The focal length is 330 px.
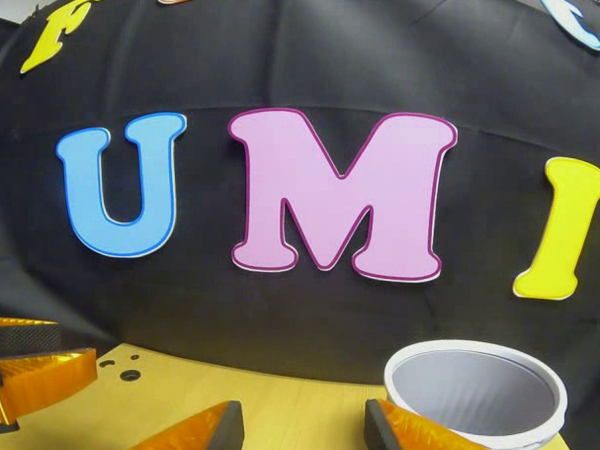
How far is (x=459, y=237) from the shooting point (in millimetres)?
466

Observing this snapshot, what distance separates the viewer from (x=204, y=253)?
0.541 meters

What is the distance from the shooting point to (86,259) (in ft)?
1.852

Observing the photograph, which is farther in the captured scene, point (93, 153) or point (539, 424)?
point (93, 153)

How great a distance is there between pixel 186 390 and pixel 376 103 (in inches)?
26.82

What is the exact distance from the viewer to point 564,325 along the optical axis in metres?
0.488

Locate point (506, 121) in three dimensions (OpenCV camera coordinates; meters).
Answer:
(0.318, -0.199, 0.393)

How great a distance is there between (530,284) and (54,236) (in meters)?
0.982

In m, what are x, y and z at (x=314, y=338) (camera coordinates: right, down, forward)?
(0.029, 0.244, 0.564)

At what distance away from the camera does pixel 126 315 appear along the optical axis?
60.4 centimetres

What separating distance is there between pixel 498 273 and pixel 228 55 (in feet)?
1.989

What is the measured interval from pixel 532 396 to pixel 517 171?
1.228ft

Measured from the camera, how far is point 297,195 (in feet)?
1.575

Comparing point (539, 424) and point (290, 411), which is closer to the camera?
point (539, 424)

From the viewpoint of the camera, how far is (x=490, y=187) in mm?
432

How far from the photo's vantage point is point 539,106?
14.76 inches

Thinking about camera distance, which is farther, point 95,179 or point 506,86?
point 95,179

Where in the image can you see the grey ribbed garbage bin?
[474,396]
